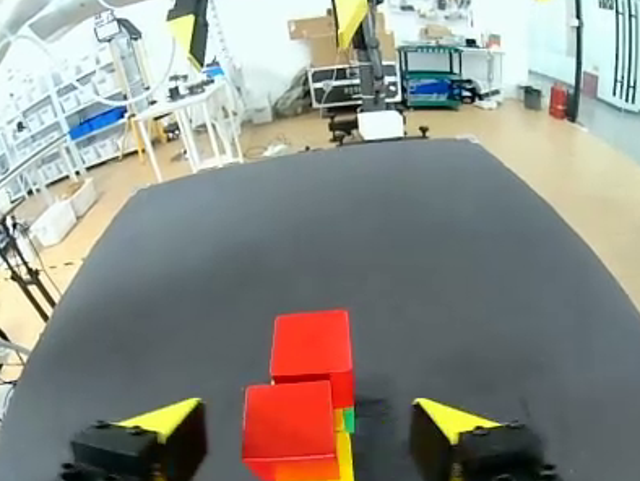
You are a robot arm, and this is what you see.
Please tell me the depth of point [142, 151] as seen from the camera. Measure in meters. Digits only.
3.671

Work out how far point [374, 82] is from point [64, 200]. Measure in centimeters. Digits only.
278.0

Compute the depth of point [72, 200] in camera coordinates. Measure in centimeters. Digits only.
248.0

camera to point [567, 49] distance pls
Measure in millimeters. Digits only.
2939

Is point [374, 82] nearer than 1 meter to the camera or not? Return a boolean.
false

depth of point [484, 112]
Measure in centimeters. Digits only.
342.5

